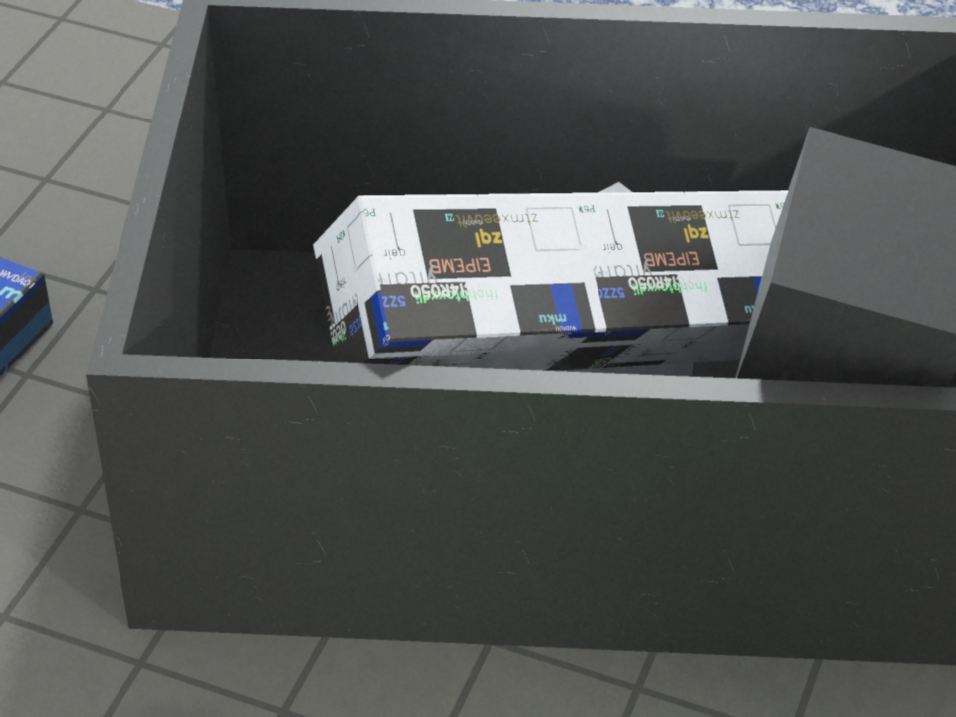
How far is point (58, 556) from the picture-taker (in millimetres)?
715

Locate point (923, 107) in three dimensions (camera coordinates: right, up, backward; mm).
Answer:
(164, 93, -762)

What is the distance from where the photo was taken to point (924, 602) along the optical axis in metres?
0.66

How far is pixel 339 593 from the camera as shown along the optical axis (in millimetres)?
674

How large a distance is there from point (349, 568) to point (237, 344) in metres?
0.15

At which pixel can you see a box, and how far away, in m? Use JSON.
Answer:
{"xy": [546, 279], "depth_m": 0.642}

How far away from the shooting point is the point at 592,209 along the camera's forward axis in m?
0.66

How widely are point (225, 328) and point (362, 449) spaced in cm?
18.3

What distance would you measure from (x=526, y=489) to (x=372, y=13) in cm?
20.5

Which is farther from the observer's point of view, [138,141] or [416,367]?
[138,141]

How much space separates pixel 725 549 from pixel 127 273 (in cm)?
20.6

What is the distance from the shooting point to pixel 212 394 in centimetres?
61.2

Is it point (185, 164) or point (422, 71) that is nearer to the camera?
point (185, 164)

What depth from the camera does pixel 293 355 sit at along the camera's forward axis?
0.78 m

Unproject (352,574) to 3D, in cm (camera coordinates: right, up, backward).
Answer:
(-4.1, -7.0, -66.7)

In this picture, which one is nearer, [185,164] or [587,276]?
[587,276]

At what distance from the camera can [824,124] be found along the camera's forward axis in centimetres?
77.0

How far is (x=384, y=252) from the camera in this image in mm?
619
